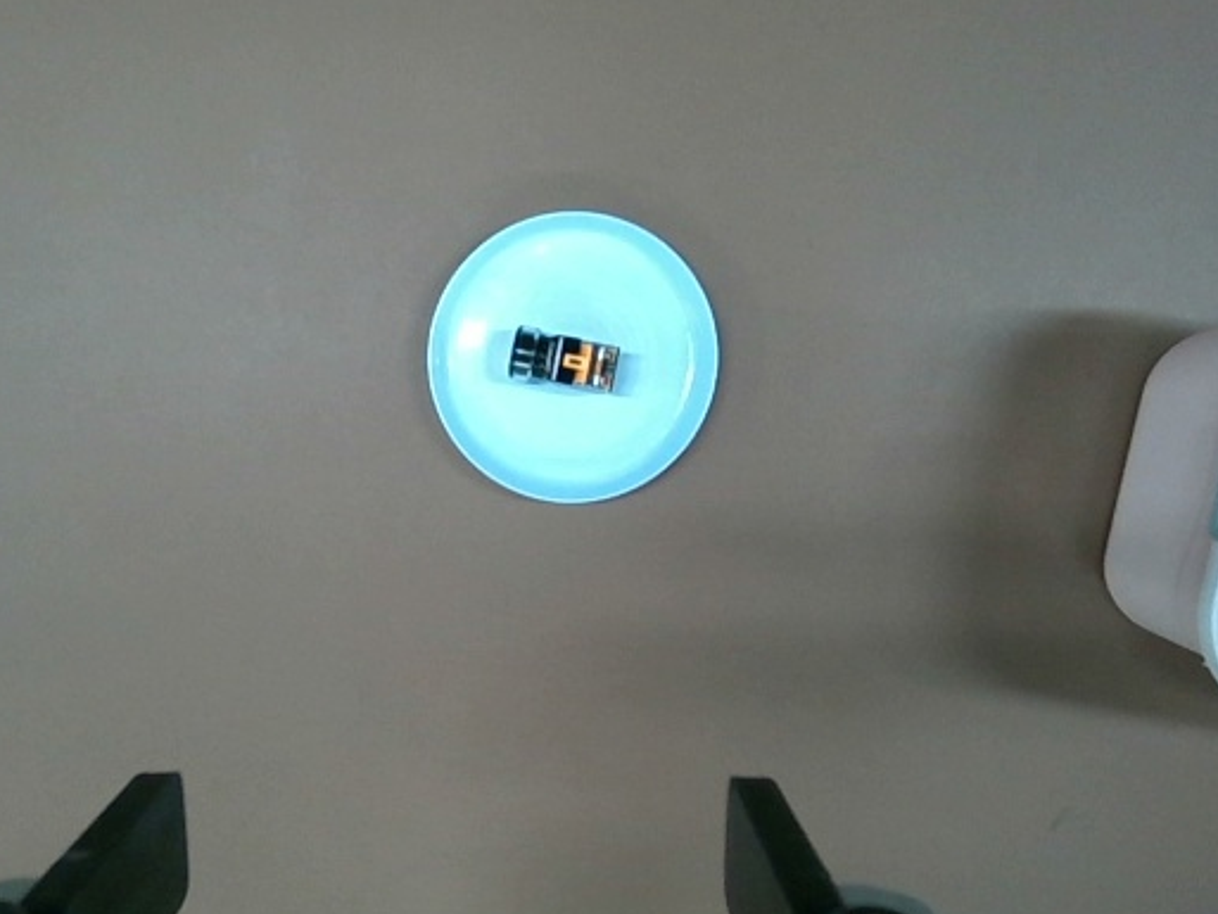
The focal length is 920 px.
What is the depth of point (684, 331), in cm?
59.6
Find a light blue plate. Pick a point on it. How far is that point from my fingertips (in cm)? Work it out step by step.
Where the fingertips would meet: at (455, 828), depth ≈ 16.4 cm
Light blue plate: at (566, 274), depth ≈ 59.9 cm
Ahead = object depth - fingertip depth = 59.9 - 16.4 = 43.5 cm
Right of the fingertips ≈ 4.5 cm
Down from the fingertips ≈ -19.6 cm
Distance = √(ahead² + right² + down²) = √(43.5² + 4.5² + (-19.6)²) = 47.9 cm
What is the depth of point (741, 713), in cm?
62.5
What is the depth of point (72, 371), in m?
0.622
